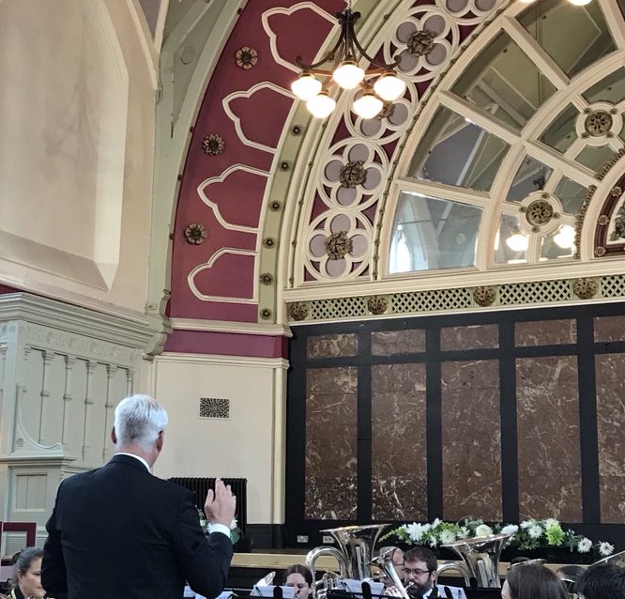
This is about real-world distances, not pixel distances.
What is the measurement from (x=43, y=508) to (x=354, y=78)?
4.38 metres

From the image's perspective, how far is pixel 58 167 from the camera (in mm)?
12080

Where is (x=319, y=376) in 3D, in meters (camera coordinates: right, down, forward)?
(0.08, 0.87, 13.26)

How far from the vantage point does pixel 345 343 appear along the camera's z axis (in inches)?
518

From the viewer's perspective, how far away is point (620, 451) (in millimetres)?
11771

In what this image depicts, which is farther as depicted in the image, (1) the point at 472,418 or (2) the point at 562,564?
(1) the point at 472,418

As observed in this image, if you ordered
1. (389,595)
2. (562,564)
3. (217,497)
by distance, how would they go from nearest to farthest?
(217,497)
(389,595)
(562,564)

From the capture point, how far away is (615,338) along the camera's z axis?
39.4 ft

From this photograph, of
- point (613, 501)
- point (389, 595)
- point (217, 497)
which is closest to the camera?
point (217, 497)

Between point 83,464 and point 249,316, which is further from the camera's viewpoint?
point 249,316

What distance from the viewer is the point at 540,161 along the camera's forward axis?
12.6m

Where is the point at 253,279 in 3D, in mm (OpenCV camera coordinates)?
(-676, -232, 13460)

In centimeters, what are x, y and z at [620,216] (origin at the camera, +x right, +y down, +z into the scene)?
(313, -85, 1216)

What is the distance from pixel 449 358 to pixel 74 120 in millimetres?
4742

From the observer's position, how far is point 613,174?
12.2m

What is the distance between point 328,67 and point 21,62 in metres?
3.71

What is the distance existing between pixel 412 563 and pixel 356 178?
6499 millimetres

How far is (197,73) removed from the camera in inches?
535

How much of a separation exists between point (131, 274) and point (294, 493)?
303cm

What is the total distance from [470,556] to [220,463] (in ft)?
16.8

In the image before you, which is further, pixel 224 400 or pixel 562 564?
pixel 224 400

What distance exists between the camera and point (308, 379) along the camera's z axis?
13.3m

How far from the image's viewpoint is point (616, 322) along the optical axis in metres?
12.0
